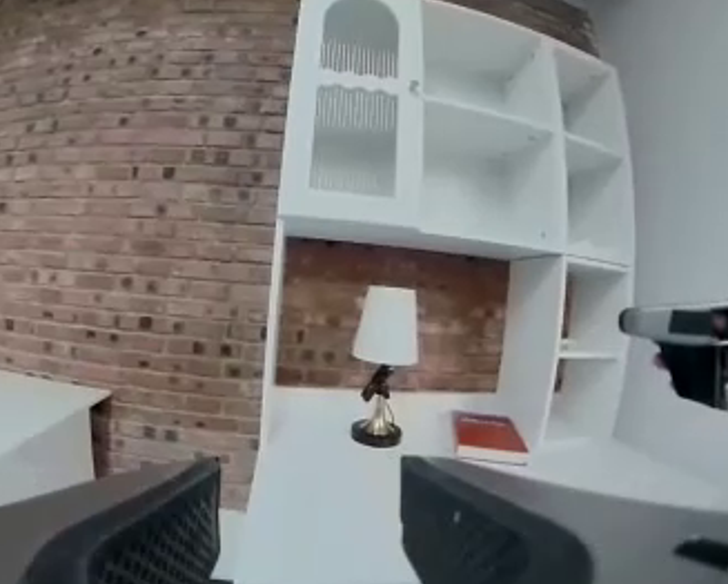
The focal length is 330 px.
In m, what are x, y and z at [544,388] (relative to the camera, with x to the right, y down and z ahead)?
(0.480, 0.253, 0.837)

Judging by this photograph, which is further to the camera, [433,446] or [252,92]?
[252,92]

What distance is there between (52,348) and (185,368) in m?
0.491

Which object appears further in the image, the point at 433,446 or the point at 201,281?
the point at 201,281

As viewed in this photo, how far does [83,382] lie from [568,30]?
2416 millimetres

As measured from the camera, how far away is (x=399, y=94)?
0.703m

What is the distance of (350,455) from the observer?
28.26 inches

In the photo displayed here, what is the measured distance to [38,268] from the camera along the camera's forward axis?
0.814m

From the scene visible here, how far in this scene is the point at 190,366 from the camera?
0.931 metres

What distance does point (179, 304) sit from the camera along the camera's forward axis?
3.022 ft

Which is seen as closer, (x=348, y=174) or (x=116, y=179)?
(x=348, y=174)

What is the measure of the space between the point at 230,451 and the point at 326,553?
68.6 cm

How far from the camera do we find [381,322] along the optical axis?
0.769 m

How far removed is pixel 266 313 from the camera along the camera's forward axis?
97.6 cm

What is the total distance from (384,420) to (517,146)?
856 millimetres

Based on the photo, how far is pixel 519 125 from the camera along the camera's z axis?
809mm

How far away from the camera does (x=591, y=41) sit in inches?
49.08

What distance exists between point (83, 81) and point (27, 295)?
0.782m

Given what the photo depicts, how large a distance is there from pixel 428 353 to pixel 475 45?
97.5 centimetres

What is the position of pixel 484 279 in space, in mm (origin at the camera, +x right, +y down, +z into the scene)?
(402, -41, 1113)

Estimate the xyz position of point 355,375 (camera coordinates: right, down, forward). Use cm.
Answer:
(-2.5, 26.0, 103.0)
